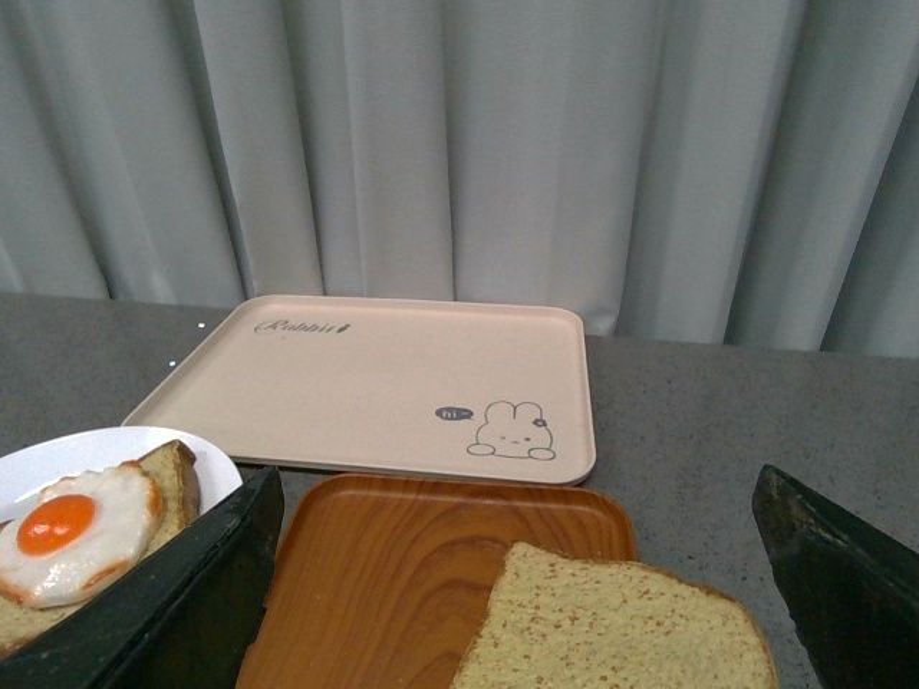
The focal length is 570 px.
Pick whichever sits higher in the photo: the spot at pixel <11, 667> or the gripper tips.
The gripper tips
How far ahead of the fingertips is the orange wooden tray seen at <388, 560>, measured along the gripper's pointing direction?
167 millimetres
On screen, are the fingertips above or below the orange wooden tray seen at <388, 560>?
Above
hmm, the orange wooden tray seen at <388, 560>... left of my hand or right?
Left
